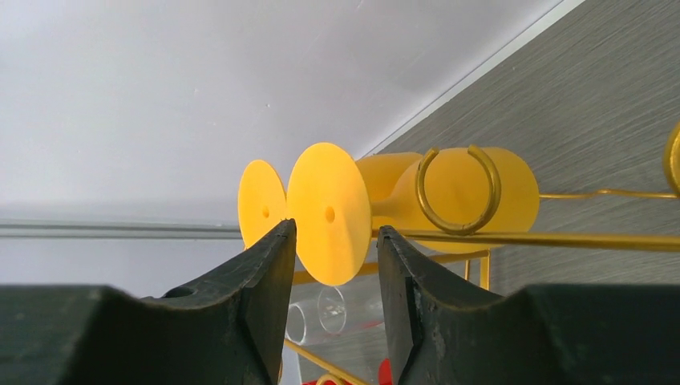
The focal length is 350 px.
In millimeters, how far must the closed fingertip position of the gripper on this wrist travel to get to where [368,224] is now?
20

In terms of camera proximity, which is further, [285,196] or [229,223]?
[229,223]

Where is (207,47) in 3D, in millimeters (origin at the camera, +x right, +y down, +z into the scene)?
(-156, -168, 398)

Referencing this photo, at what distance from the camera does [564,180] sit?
1.320ft

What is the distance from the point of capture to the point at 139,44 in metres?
0.377

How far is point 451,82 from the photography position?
1.757 feet

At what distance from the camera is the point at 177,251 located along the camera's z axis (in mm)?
825

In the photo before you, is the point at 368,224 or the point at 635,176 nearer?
the point at 368,224

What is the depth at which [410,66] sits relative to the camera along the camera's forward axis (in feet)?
1.619

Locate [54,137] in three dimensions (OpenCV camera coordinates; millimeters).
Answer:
(-402, -78, 480)

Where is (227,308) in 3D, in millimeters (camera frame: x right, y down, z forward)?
(-20, 21, 62)

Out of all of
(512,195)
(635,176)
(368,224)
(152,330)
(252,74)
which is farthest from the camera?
(252,74)

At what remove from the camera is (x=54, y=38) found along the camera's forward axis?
35.2cm

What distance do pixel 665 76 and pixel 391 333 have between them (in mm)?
418

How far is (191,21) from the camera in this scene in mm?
364

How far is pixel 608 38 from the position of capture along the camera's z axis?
0.381 metres

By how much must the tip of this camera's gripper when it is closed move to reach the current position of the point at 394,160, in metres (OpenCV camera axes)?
(0.048, -0.045, 0.150)

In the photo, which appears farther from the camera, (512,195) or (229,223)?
(229,223)

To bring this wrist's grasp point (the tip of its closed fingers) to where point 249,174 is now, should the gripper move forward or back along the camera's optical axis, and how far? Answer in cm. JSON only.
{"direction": "forward", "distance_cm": 10.3}

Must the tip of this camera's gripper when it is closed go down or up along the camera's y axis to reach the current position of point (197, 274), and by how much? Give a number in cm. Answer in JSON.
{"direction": "down", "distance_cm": 17.9}

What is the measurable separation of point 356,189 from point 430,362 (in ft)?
0.365

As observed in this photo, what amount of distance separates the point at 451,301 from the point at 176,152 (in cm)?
58.5

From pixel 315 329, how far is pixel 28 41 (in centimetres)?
46.8

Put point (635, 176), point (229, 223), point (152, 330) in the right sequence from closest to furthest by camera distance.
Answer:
point (152, 330) < point (635, 176) < point (229, 223)

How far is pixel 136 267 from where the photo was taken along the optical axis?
0.758 meters

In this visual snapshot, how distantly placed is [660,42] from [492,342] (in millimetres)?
461

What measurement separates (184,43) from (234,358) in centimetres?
41.1
